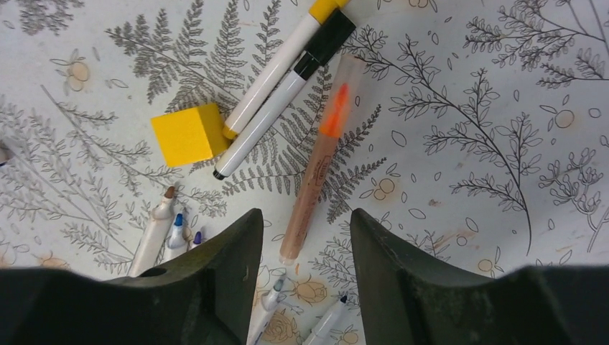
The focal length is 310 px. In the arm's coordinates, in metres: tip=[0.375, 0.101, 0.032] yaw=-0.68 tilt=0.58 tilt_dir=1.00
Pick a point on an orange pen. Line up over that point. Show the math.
Orange pen: pixel (317, 169)
Where the gripper would land: (308, 198)
Gap right in the picture ≈ 0.005 m
Gap up in the picture ≈ 0.017 m
Picture right, in the arm's axes = (cos(yaw), sin(yaw)) = (cos(-0.68), sin(-0.68)) = (0.778, -0.629)
Picture up, in the arm's axes = (-sin(yaw), cos(yaw)) = (0.629, 0.778)
Move = gap right · picture right + gap up · picture up = 0.005 · (0.778, -0.629) + 0.017 · (0.629, 0.778) = (0.015, 0.010) m
Target = tip + move = (0.375, 0.101) + (0.015, 0.010) = (0.390, 0.111) m
Distance to move = √(0.015² + 0.010²) = 0.018 m
Lined up to begin with (within 0.02 m)? 0.018 < 0.02, so yes
